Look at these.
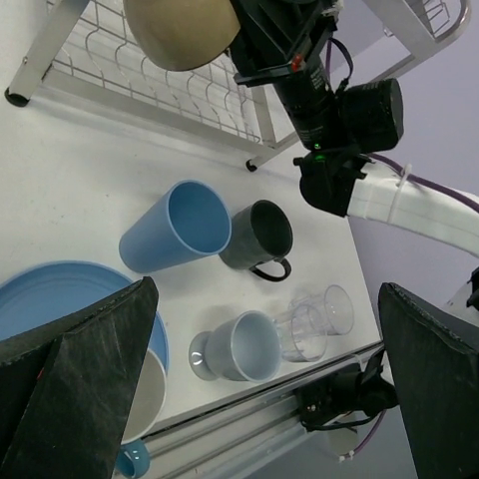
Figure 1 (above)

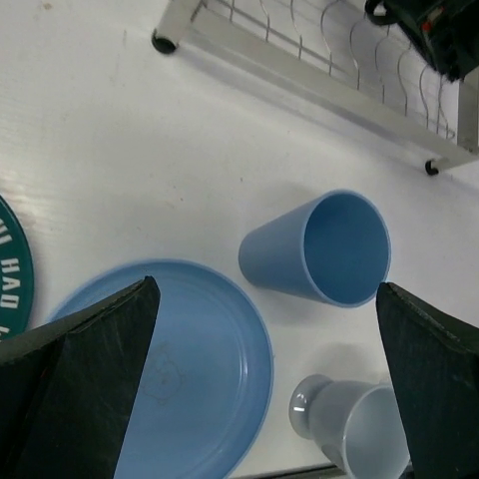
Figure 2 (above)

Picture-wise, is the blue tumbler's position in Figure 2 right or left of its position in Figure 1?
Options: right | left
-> right
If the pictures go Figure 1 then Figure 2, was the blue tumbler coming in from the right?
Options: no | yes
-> no
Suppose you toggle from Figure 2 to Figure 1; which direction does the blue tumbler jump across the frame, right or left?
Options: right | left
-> left
